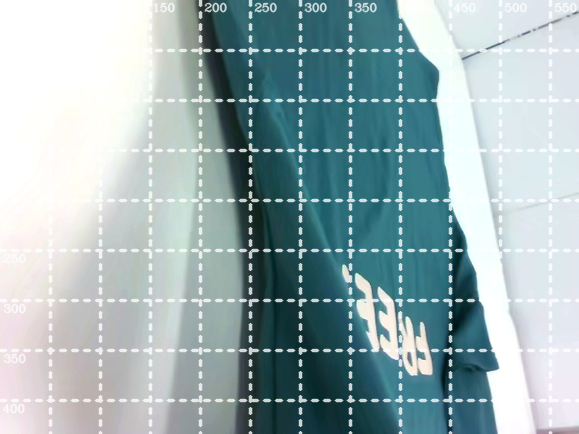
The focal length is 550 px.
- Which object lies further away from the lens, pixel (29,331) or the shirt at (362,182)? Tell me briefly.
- The shirt at (362,182).
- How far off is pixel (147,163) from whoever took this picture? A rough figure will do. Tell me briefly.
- Close to 24 cm.
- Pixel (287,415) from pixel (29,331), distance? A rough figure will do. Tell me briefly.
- Roughly 13 cm in a straight line.
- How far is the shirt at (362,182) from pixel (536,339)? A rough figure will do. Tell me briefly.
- Estimated: 58 cm.
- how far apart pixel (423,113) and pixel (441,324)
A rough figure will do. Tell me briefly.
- Just about 30 cm.
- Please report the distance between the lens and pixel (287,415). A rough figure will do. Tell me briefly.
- About 25 cm from the camera.
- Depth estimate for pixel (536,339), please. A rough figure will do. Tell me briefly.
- 88 cm, roughly.
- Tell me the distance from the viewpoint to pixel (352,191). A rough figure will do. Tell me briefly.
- Approximately 44 cm.
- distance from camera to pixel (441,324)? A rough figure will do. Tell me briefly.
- Estimated at 55 cm.
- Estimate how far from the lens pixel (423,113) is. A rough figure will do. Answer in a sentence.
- It's about 72 cm away.
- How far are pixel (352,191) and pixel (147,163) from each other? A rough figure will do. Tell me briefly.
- Close to 23 cm.
